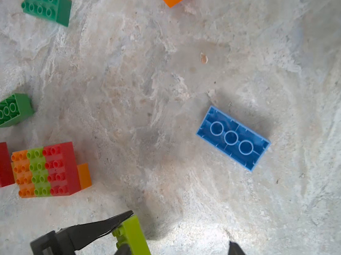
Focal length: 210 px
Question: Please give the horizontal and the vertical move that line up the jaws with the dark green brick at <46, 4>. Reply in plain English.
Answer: Shift 0.178 m left and 0.109 m up.

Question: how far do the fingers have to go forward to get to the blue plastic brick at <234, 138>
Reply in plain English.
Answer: I'd say 0.120 m.

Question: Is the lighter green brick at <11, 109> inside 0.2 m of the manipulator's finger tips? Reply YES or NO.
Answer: NO

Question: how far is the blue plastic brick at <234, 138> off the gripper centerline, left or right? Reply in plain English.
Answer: 0.056 m right.

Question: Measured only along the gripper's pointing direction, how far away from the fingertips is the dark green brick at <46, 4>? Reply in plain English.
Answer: Still 0.258 m.

